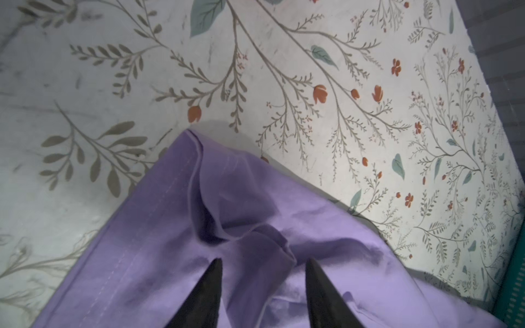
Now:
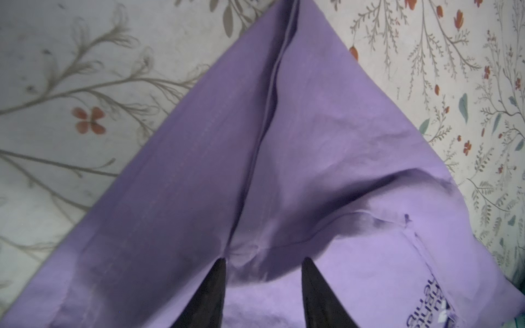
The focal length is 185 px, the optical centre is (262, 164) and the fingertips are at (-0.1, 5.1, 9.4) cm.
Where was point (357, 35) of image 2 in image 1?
[264, 145]
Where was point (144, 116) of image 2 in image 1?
[27, 300]
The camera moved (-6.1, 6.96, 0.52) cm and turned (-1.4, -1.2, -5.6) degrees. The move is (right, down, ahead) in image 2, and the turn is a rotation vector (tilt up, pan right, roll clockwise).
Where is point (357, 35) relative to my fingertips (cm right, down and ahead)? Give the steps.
Same point in image 1: (264, 145)
Lens distortion: small
Corrected for the turn = (264, 145) rotated by (1.4, 1.2, 5.6) degrees = (270, 141)
Shift in y = 141 - 35 = 106 px
Pixels from centre = 141 - 164 = -23 px
Depth = (focal length × move down - pixels from centre × move ahead) / shift = (185 × 6.96 - (-23) × 0.52) / 106 = (1287.6 - (-11.96)) / 106 = 1299.56 / 106 = 12.3 cm
Right of the camera ≈ 6.3 cm
Down from the camera ≈ -8.1 cm
From the fingertips = (right, down, depth) - fingertips = (6.3, -8.1, 12.3) - (-0.1, 5.1, 9.4) = (6.4, -13.2, 2.9) cm
Is that point where the fingertips would close? no
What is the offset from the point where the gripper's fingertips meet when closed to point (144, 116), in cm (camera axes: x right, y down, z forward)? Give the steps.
Same point in image 1: (27, 300)
Lens distortion: small
Corrected for the turn = (27, 300) rotated by (1.4, 1.2, 5.6) degrees = (29, 268)
Shift in y = 268 - 116 = 152 px
Pixels from centre = 268 - 164 = 104 px
Depth = (focal length × move down - pixels from centre × move ahead) / shift = (185 × 6.96 - 104 × 0.52) / 152 = (1287.6 - 54.08) / 152 = 1233.52 / 152 = 8.1 cm
Right of the camera = (x - centre x) × depth / focal length = (144 - 262) × 8.1 / 185 = -5.2 cm
Down from the camera = (y - centre y) × depth / focal length = (116 - 164) × 8.1 / 185 = -2.1 cm
From the fingertips = (right, down, depth) - fingertips = (-5.2, -2.1, 8.1) - (-0.1, 5.1, 9.4) = (-5.1, -7.2, -1.3) cm
Is that point where the fingertips would close? no
